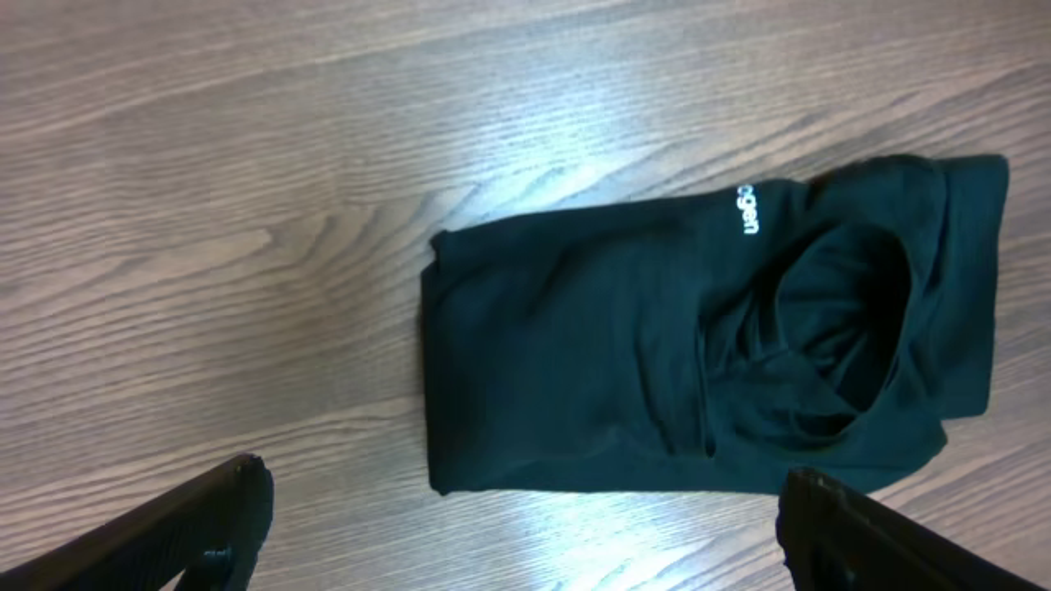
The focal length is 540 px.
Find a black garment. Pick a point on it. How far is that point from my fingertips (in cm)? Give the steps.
Where the fingertips would meet: at (522, 485), depth: about 9.5 cm
Black garment: at (669, 352), depth: about 31.4 cm
Ahead = object depth - fingertip depth = 31.4 - 9.5 = 21.9 cm
Right of the fingertips: about 8.4 cm
Down from the fingertips: about -0.1 cm
Straight-line distance = sqrt(ahead^2 + right^2 + down^2) = sqrt(21.9^2 + 8.4^2 + (-0.1)^2) = 23.5 cm
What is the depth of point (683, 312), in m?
0.310
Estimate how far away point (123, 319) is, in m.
0.320
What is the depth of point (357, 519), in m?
0.354
